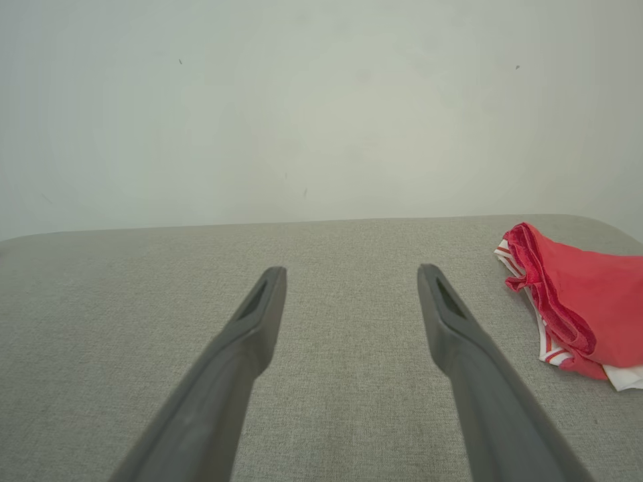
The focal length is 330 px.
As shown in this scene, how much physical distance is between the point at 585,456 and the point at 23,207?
106.5cm

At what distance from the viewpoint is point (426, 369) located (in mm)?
225

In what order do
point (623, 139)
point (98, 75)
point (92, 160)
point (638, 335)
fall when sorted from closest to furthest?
point (638, 335) → point (623, 139) → point (98, 75) → point (92, 160)

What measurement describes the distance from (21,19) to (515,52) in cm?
86.0

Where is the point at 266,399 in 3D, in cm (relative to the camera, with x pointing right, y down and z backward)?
(-3.8, 11.1, -22.6)

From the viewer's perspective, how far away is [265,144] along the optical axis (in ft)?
2.113

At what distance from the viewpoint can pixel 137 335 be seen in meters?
0.301

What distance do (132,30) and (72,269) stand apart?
0.434 metres

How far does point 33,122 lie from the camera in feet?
2.351

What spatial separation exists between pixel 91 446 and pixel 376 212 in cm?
54.4

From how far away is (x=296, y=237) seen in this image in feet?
1.465

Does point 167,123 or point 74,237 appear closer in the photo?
point 74,237

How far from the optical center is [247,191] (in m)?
0.690

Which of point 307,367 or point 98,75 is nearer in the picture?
point 307,367

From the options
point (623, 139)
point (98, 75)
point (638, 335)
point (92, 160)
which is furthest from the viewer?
point (92, 160)

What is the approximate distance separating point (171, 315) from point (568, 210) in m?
0.678

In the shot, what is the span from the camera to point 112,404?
243 mm

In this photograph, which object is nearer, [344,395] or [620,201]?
[344,395]

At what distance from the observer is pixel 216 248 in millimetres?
444

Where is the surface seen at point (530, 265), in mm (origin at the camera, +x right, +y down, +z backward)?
(181, 20, -261)

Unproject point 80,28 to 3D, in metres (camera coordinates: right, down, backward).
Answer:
(-0.419, -0.370, -0.628)

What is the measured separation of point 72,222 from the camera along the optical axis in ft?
2.616

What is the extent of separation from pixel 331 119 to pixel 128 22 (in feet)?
1.237
